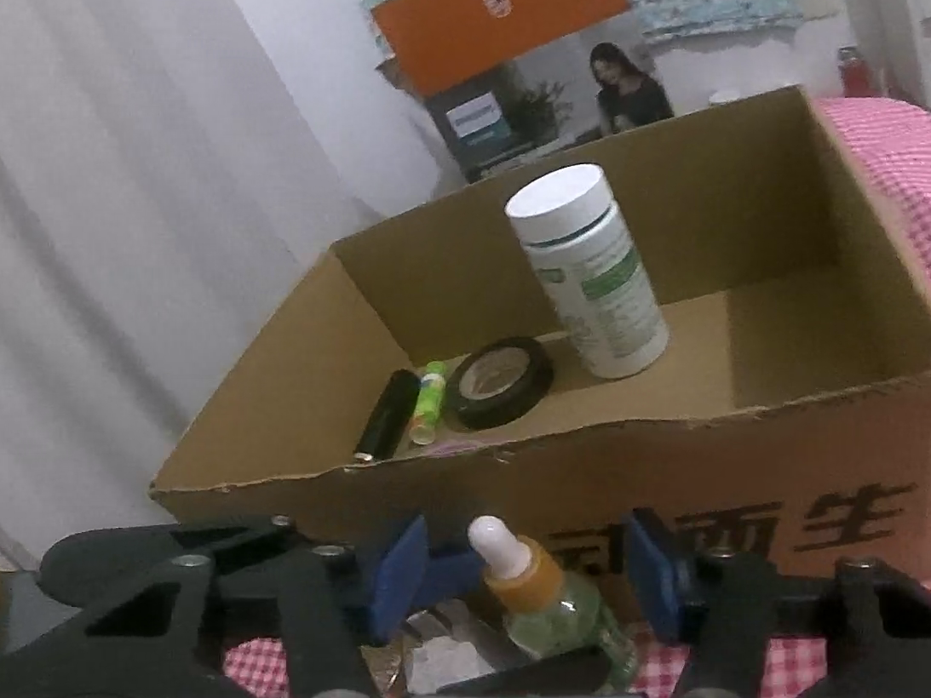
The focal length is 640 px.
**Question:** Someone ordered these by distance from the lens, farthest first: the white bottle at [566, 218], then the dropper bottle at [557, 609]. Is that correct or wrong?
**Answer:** Correct.

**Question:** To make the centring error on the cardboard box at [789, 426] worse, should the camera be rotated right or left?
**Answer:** Left.

